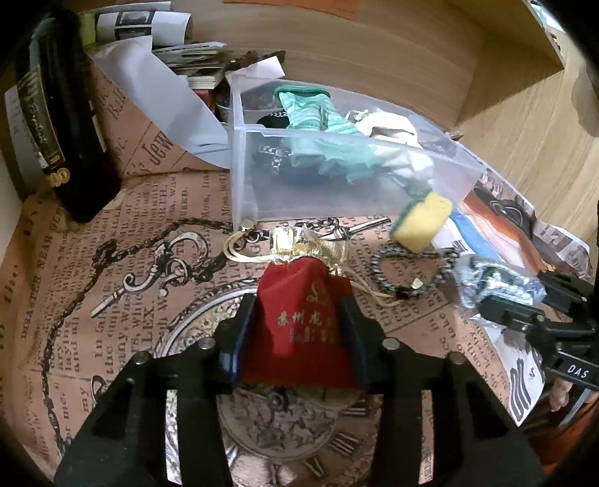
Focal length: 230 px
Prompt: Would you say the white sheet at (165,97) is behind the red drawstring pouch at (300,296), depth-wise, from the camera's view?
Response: yes

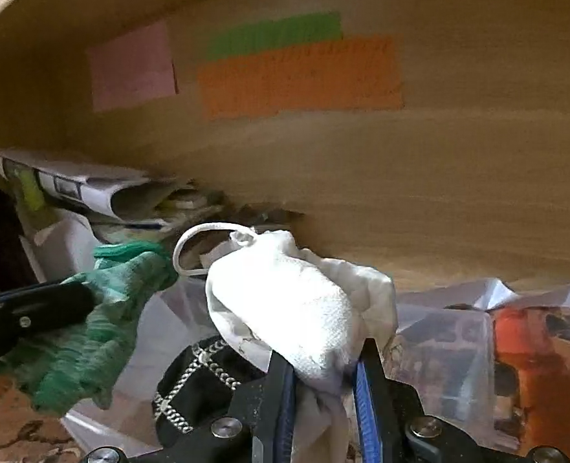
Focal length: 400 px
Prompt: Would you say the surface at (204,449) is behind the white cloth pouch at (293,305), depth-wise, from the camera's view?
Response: no

